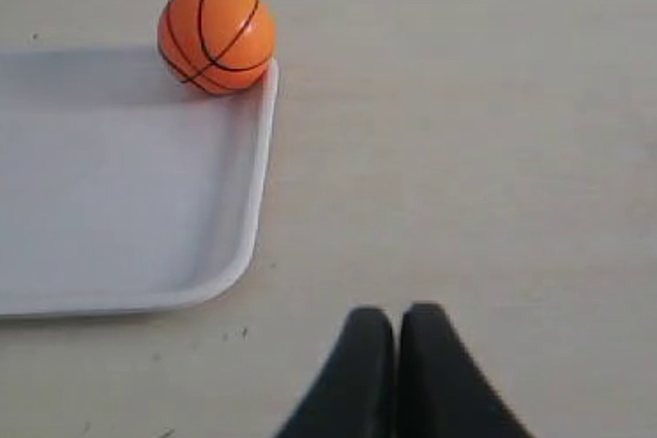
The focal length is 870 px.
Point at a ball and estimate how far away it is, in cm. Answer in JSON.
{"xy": [218, 37], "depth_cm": 42.5}
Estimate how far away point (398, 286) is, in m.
0.354
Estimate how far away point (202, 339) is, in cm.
33.5
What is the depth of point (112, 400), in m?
0.314
